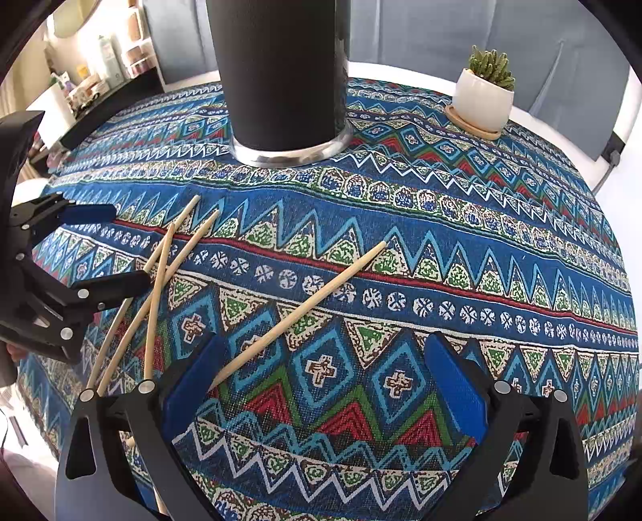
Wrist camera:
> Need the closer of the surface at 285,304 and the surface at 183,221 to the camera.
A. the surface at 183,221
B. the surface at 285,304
B
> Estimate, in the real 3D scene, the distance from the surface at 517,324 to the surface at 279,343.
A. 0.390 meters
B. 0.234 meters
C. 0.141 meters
C
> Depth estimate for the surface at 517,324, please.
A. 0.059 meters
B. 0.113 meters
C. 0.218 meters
B
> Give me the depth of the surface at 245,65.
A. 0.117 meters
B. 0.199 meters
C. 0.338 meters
A
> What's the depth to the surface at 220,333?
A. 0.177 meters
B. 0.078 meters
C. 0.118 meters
C
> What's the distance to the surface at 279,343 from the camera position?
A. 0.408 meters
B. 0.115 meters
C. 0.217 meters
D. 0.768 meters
B
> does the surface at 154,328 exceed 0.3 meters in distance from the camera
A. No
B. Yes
A
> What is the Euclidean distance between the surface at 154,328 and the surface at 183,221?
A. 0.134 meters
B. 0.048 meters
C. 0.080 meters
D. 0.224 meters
C
